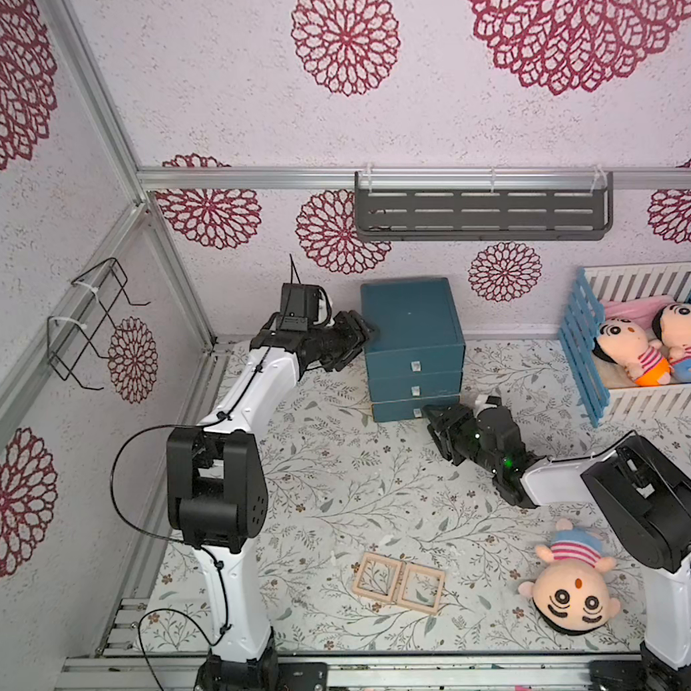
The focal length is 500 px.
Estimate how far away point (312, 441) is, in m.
1.052
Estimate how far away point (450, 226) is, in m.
0.960
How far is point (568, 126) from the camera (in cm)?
90.1
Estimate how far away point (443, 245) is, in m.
1.105
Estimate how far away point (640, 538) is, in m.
0.542
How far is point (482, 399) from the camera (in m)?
0.957
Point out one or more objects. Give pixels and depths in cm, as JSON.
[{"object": "teal drawer cabinet", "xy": [417, 355], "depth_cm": 93.9}, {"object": "pink crib blanket", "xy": [644, 309], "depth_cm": 114.0}, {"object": "aluminium front rail", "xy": [467, 689], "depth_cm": 76.8}, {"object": "plush doll orange pants", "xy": [657, 373], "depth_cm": 103.6}, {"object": "plush doll blue pants", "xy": [684, 329], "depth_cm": 103.9}, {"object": "plush doll striped hat", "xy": [570, 592], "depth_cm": 76.3}]
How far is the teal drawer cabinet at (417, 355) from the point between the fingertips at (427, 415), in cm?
12.0
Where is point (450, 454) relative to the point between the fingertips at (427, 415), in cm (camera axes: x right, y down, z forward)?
4.0, 6.6, -6.5
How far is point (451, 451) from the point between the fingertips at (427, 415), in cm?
10.2
